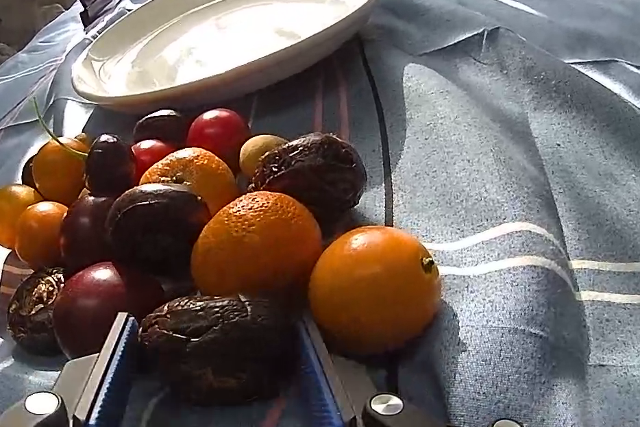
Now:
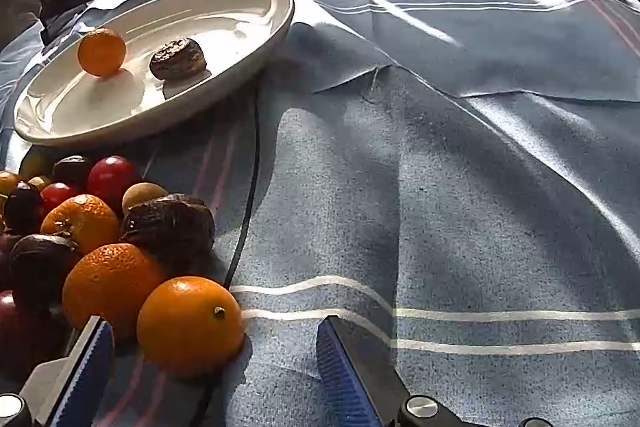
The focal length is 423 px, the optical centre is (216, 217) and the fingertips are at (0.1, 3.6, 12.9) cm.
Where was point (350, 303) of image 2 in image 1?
[546, 251]
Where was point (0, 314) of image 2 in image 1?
[97, 293]
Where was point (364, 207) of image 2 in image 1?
[519, 158]
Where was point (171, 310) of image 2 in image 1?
[363, 264]
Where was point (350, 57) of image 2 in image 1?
[450, 20]
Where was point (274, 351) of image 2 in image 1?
[483, 309]
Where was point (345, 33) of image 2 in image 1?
[436, 0]
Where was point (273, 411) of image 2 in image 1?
[504, 380]
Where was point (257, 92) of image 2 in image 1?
[363, 50]
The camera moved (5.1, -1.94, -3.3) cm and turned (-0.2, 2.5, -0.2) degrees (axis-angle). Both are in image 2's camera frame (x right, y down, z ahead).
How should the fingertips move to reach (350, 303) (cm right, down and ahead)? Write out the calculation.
Same point in image 1: (546, 251)
Lens distortion: too large to triangulate
Depth ~ 13.8 cm
Right of the camera ~ 4.6 cm
Down from the camera ~ 3.0 cm
Offset = (right, down, depth) - fingertips = (4.6, 3.0, 13.8) - (0.1, 3.6, 12.9) = (4.5, -0.6, 0.9) cm
Between the fingers? maybe
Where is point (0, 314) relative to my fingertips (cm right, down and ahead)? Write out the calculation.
Same point in image 1: (97, 293)
Lens distortion: too large to triangulate
Depth ~ 16.7 cm
Right of the camera ~ -9.6 cm
Down from the camera ~ 4.3 cm
Offset = (right, down, depth) - fingertips = (-9.6, 4.3, 16.7) - (0.1, 3.6, 12.9) = (-9.7, 0.7, 3.8) cm
Between the fingers? no
